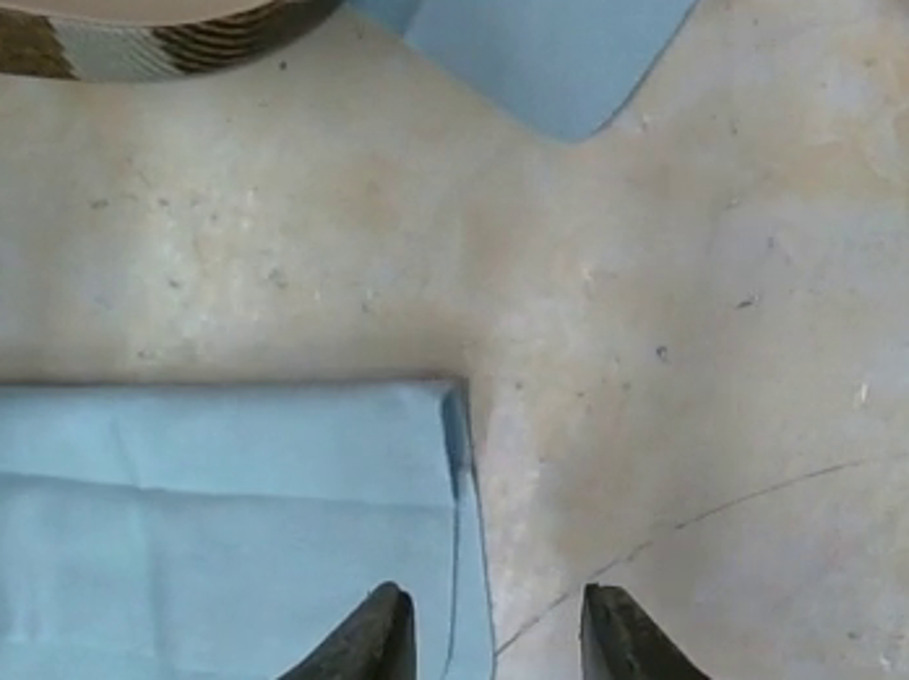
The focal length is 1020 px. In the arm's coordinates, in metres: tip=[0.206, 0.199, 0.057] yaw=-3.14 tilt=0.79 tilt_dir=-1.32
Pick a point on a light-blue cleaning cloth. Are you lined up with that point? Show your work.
Light-blue cleaning cloth: pixel (108, 548)
Going straight down, the gripper lands at: (565, 544)
Offset right in the image ~ -0.100 m
Offset up in the image ~ -0.006 m
Image right, in the arm's axes = (cos(yaw), sin(yaw)) = (cos(-3.14), sin(-3.14)) = (-1.000, -0.002)
Image up, in the arm's axes = (-sin(yaw), cos(yaw)) = (0.002, -1.000)
Move = offset right * image right + offset up * image up = -0.100 * (-1.000, -0.002) + (-0.006) * (0.002, -1.000) = (0.100, 0.006) m
New position = tip + move = (0.206, 0.199) + (0.100, 0.006) = (0.306, 0.205) m
Length of the move = sqrt(0.100**2 + 0.006**2) = 0.100 m
Lined up (within 0.02 m)? 0.100 >= 0.02, so no
